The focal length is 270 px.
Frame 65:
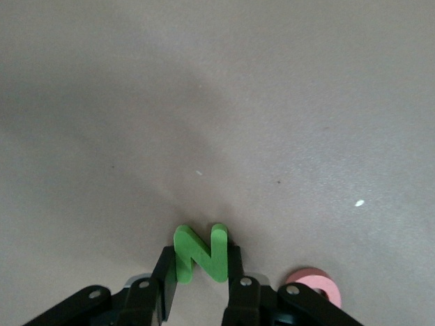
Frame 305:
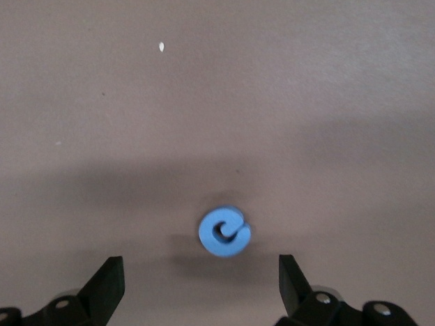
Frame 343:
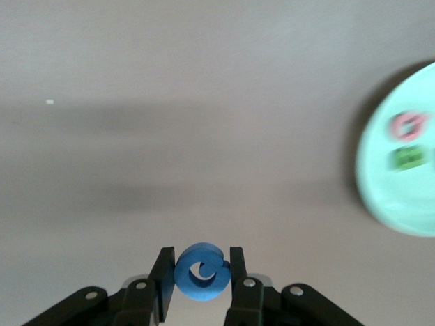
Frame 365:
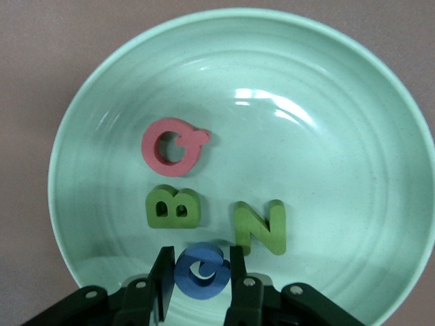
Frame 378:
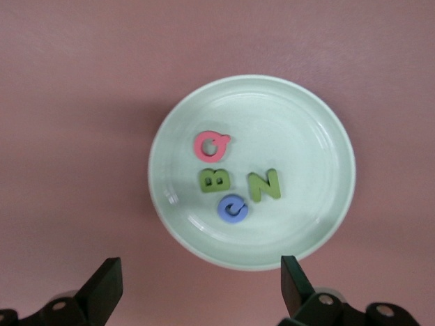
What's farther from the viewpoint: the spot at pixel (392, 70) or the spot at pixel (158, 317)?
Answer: The spot at pixel (158, 317).
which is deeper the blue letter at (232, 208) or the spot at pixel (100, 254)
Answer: The spot at pixel (100, 254).
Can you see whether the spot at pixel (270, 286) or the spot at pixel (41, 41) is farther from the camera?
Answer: The spot at pixel (270, 286).
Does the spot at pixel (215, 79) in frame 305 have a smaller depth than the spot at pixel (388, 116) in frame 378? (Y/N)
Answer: Y.
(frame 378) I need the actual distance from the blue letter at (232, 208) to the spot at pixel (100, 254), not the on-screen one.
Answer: 0.178 m.
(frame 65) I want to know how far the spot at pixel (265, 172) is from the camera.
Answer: 0.153 m.
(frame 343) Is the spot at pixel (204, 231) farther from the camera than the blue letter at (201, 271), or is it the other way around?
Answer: The spot at pixel (204, 231).
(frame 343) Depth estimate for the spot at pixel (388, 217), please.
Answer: 0.305 m.
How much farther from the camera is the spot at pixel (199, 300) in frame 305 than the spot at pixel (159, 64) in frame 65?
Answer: 0.038 m.
